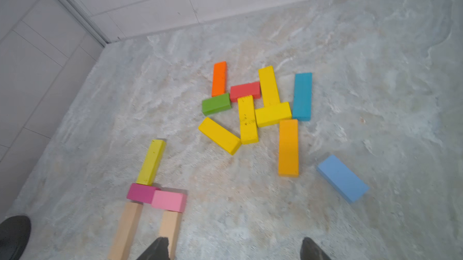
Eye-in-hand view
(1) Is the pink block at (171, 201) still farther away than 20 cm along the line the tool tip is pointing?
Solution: no
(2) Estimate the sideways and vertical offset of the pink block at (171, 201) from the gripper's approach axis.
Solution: The sideways and vertical offset from the gripper's axis to the pink block at (171, 201) is 10.7 cm to the left and 13.0 cm down.
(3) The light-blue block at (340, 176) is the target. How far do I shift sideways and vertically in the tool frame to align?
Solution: To line the gripper up with the light-blue block at (340, 176) in its own frame, it should move 15.0 cm to the right and 5.8 cm down.
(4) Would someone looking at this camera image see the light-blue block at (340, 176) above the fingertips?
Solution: Yes.
